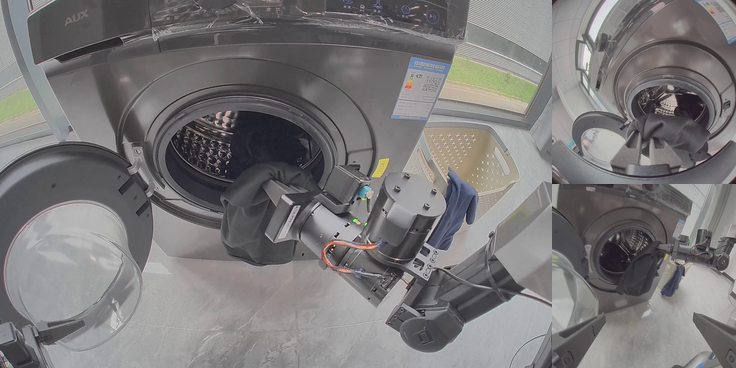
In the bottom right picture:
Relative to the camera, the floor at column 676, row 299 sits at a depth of 962 millimetres.
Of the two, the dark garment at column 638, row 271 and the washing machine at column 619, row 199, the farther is the dark garment.
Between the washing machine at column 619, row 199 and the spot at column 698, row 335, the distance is 1042 millimetres.
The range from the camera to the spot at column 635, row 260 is 371 millimetres.
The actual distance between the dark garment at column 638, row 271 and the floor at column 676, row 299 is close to 750 millimetres.
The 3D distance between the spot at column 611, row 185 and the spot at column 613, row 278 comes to 414 millimetres.
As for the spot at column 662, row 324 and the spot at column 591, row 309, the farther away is the spot at column 662, row 324.
